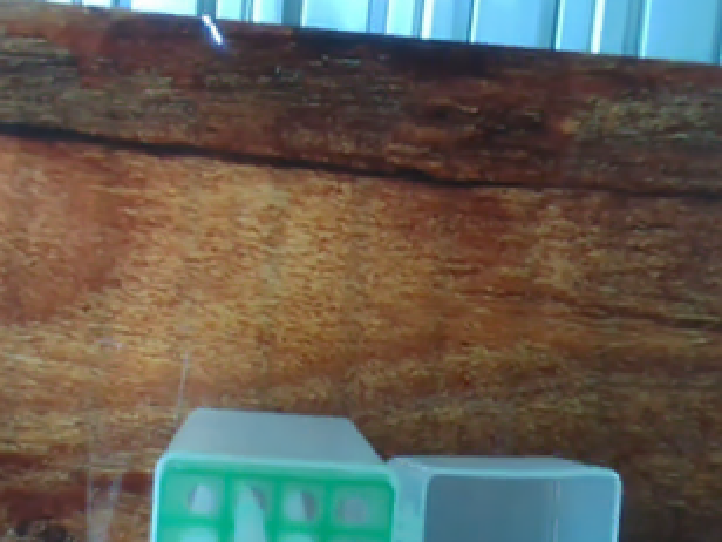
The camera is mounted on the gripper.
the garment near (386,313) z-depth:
not in view
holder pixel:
(280,496)
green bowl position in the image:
no green bowl visible
